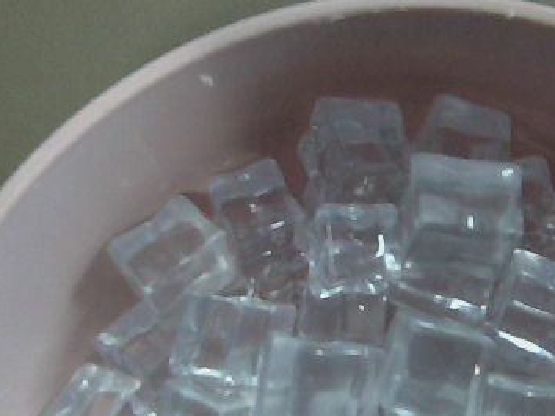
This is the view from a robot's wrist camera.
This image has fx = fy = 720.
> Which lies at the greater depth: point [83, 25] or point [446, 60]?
point [83, 25]
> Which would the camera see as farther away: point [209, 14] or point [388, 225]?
point [209, 14]
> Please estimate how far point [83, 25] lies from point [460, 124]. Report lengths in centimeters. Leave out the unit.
12.8
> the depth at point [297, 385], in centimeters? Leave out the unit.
17.3
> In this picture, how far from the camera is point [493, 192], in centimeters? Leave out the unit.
15.4
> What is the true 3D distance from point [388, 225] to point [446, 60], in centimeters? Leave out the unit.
3.9
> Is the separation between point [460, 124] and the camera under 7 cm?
Nope
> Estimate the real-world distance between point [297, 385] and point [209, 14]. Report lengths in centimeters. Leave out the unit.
12.4
